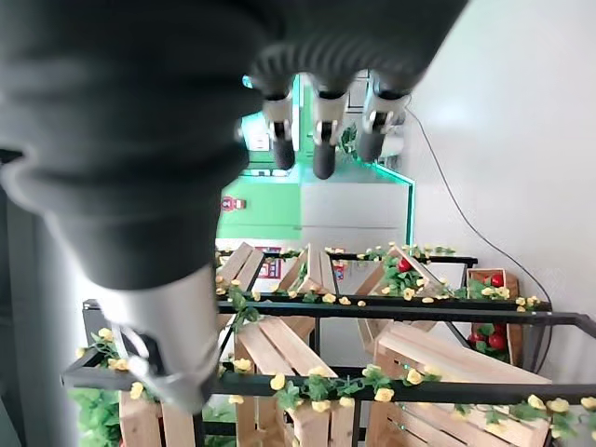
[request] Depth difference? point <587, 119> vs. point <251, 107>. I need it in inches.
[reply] 34.5 inches, approximately.
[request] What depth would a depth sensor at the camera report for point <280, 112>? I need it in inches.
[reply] I'd estimate 6.2 inches.
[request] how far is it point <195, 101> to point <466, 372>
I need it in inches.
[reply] Best guess: 35.6 inches.
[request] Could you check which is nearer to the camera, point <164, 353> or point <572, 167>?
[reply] Point <164, 353>, it seems.
